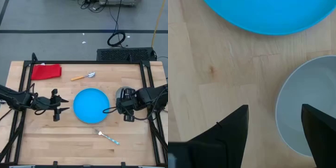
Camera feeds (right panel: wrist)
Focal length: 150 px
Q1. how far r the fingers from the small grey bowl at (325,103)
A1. 19.5 centimeters.

